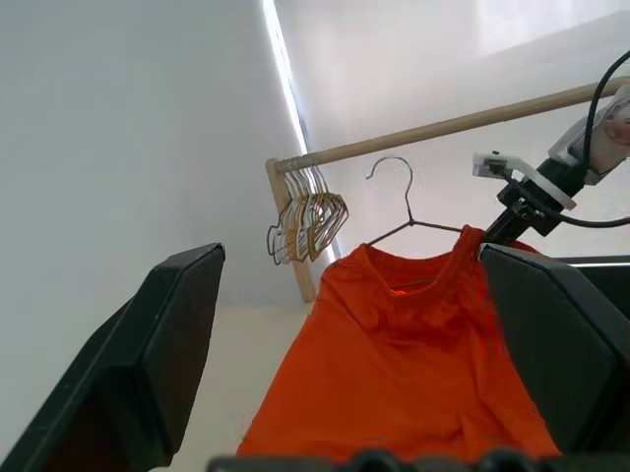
Is the spot at pixel [561, 449] more distant from the camera than 50 mm?
A) Yes B) No
Answer: A
Depth of the spot at pixel [105, 376] from the viewer?
A) 130 mm B) 61 mm
Answer: B
What's the depth to the spot at pixel [196, 364]?
A) 118 mm B) 82 mm
Answer: B
Looking at this photo, what's the depth of the spot at pixel [194, 366]?
A) 120 mm B) 178 mm C) 54 mm D) 81 mm
Answer: D
Estimate the distance from the camera to the spot at pixel [192, 308].
A) 36 mm B) 120 mm C) 53 mm D) 80 mm
Answer: D
